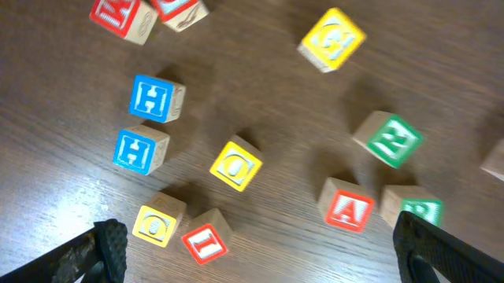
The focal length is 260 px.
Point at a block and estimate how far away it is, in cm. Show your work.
Pixel: (142, 141)
Endpoints: (134, 171), (147, 126)
Size in pixels = sqrt((147 - 134)**2 + (171 - 126)**2) = 47 px
Real size ~ 3.9 cm
Distance = focal length * real size / size in pixels = 260 * 3.9 / 47 = 21.6 cm
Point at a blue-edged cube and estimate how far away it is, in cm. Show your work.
Pixel: (158, 94)
Endpoints: (151, 120), (161, 79)
Size in pixels = sqrt((161 - 151)**2 + (120 - 79)**2) = 42 px
Real size ~ 3.1 cm
Distance = focal length * real size / size in pixels = 260 * 3.1 / 42 = 19.2 cm
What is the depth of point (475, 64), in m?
0.200
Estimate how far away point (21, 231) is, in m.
0.257
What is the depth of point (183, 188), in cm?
23.6
